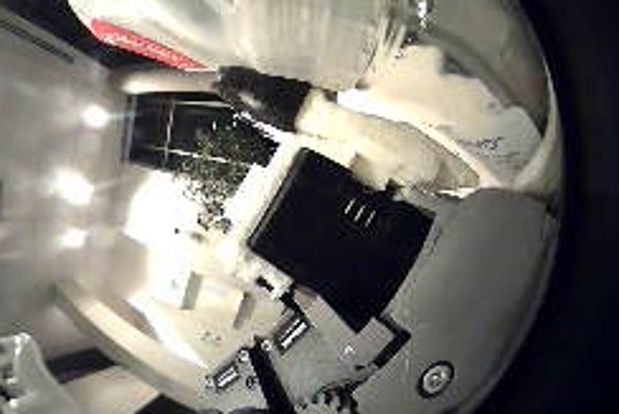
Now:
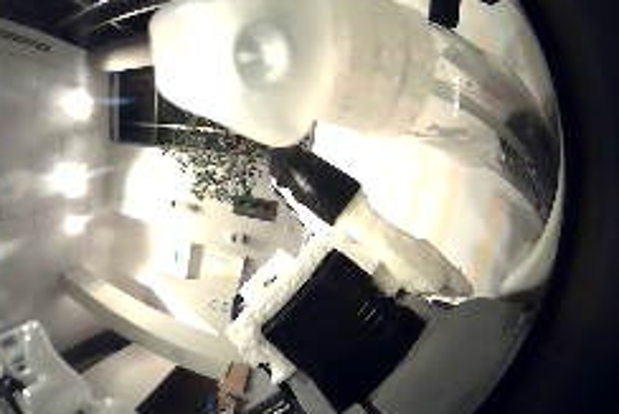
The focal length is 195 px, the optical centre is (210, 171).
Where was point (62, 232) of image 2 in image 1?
[60, 242]
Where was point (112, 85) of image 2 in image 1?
[129, 106]
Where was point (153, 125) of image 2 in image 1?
[164, 150]
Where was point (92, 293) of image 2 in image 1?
[82, 308]
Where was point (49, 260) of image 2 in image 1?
[43, 268]
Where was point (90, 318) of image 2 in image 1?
[76, 333]
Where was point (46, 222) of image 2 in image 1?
[46, 229]
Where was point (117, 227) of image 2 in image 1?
[117, 247]
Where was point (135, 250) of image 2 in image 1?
[132, 272]
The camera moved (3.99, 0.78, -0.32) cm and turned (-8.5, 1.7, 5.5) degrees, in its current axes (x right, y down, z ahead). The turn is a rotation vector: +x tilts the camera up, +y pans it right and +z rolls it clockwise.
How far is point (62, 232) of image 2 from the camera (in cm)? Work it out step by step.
In image 1: (60, 242)
Lens distortion: too large to triangulate
Estimated depth ≈ 309.2 cm
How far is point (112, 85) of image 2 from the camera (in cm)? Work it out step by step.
In image 1: (129, 106)
Lens distortion: too large to triangulate
Estimated depth ≈ 369.2 cm
